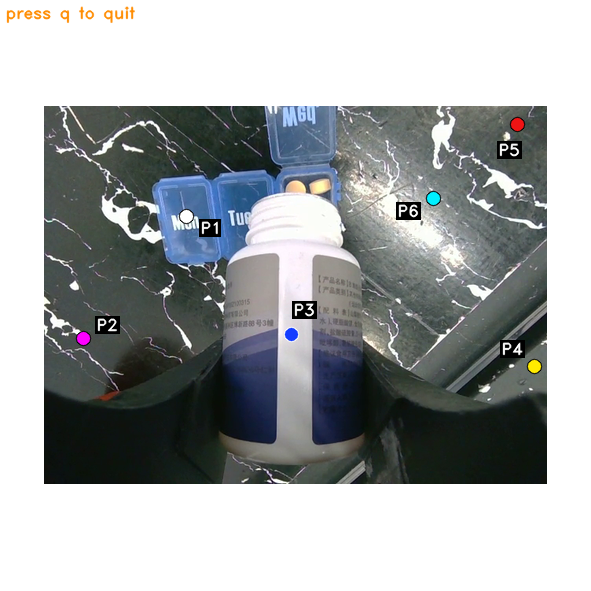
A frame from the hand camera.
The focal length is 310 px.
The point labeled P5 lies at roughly 5.5 inches from the camera.
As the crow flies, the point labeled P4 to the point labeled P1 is 8.4 inches.
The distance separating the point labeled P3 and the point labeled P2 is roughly 6.9 inches.
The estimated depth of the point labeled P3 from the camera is 3.5 inches.
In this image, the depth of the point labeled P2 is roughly 7.8 inches.
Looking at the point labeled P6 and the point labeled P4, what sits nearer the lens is the point labeled P6.
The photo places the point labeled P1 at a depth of 5.6 inches.
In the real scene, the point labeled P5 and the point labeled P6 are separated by 1.8 inches, point to point.
